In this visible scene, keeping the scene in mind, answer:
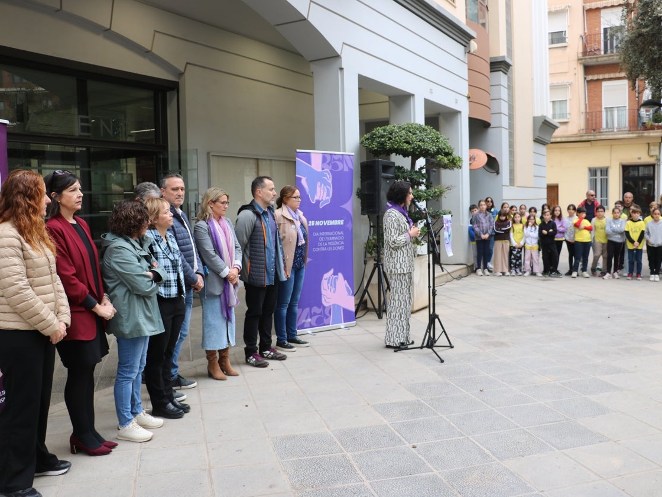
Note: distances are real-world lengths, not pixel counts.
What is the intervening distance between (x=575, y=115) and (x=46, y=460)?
97.0 feet

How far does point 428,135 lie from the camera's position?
29.2ft

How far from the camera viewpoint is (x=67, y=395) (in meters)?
3.78

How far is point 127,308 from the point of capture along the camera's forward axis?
3.98 m

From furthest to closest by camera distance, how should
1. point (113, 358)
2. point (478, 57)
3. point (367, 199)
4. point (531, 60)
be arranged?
point (531, 60)
point (478, 57)
point (367, 199)
point (113, 358)

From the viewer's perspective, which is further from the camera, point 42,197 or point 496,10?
point 496,10

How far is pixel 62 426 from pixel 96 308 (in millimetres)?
1360

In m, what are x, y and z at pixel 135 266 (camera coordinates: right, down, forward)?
(-1.34, 0.12, 3.96)

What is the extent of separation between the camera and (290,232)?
21.6 ft

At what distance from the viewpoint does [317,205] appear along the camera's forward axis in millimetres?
7526

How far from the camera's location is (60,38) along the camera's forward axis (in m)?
8.53

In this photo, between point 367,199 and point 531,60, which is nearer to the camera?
point 367,199

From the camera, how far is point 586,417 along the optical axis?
455 centimetres

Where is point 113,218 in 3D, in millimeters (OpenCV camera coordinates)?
(-1506, -206, 3991)

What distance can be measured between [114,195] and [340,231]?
4409 millimetres

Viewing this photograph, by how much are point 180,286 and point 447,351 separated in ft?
11.0

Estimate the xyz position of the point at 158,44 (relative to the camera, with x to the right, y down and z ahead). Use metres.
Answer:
(-2.92, -3.45, 9.76)

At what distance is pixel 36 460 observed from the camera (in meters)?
3.52

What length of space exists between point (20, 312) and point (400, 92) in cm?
832

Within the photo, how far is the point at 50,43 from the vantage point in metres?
8.39

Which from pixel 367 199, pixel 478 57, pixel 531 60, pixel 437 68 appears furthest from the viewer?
pixel 531 60

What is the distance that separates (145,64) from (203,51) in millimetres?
1195

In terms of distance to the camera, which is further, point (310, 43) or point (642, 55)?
point (642, 55)
